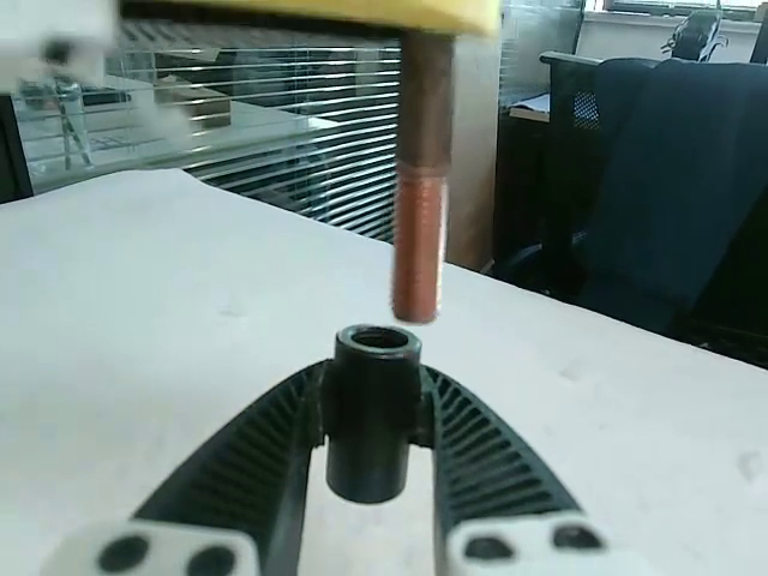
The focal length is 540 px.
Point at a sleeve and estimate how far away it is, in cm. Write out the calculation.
Pixel: (372, 421)
Opposite edges: (372, 325), (372, 503)
Size in pixels = 503 - 325 = 178 px
Actual size ≈ 4.3 cm
Distance from the camera = focal length * actual size / size in pixels = 540 * 4.3 / 178 = 13.0 cm
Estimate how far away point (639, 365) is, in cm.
39.6
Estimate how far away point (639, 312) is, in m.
0.641
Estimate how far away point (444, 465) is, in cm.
9.8
